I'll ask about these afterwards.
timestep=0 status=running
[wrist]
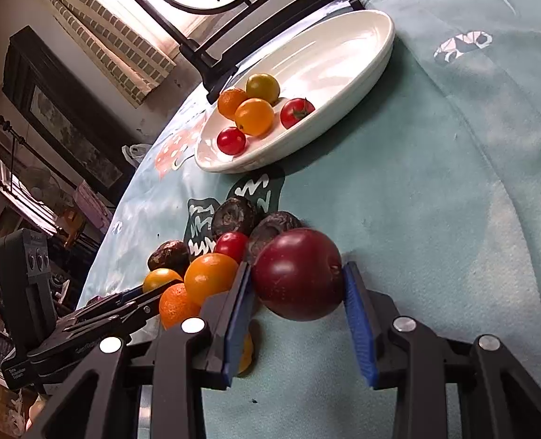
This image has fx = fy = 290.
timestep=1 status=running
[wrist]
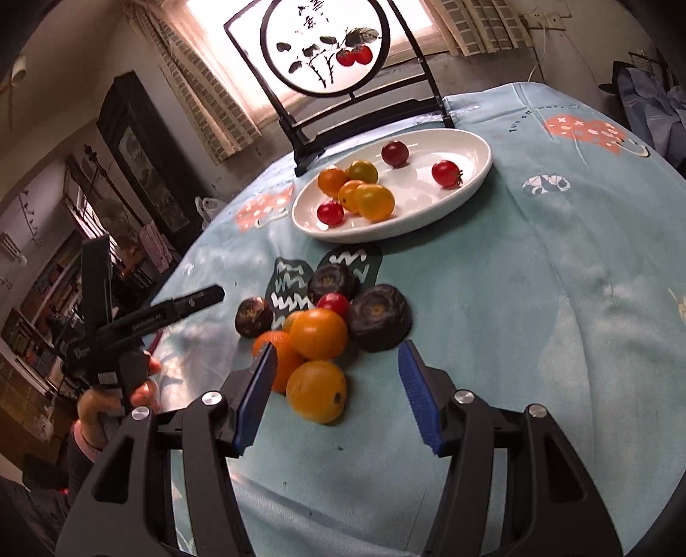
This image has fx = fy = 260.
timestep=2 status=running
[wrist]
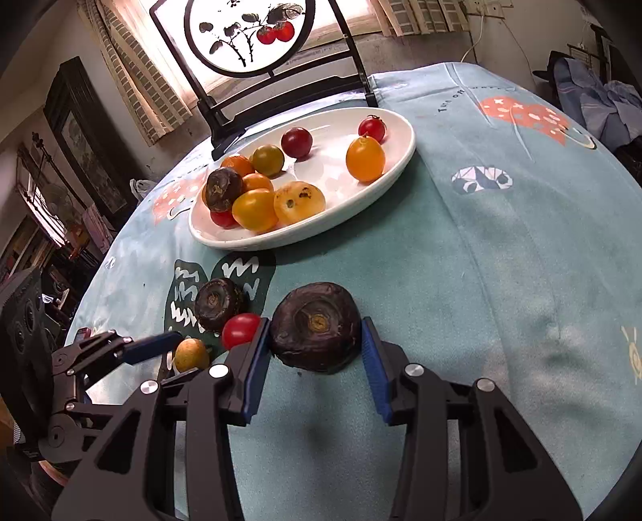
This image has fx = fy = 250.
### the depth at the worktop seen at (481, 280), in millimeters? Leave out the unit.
117

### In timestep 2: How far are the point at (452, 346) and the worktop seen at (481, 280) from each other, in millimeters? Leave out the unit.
42

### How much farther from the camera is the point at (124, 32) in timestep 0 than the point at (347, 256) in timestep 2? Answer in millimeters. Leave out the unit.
825

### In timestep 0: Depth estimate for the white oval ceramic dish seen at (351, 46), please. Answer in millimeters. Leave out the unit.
270

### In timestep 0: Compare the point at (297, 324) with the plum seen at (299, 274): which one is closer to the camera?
plum seen at (299, 274)

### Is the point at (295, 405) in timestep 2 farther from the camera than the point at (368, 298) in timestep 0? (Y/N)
Y

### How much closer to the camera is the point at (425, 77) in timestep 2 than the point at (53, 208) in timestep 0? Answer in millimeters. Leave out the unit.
1974

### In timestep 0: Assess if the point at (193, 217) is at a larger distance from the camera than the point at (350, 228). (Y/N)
Y

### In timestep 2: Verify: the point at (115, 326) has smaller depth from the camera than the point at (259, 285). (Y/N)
N

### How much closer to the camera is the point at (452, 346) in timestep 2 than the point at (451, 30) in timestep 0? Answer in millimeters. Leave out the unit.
53

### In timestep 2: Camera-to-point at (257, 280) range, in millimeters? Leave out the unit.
183

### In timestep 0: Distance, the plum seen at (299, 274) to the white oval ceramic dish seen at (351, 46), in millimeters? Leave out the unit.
276

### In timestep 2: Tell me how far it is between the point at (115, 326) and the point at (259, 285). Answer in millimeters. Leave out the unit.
248

